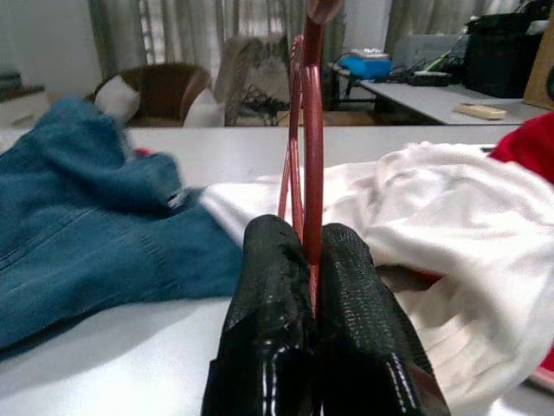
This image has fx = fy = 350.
Along the camera's viewing axis, the spot at pixel 479,111 is 835 millimeters out.
The camera's distance to the spot at pixel 490,376 comes out to 161 millimeters.
Measured from the camera, the farther of the spot at pixel 121,320 and the spot at pixel 340,316 is the spot at pixel 121,320.
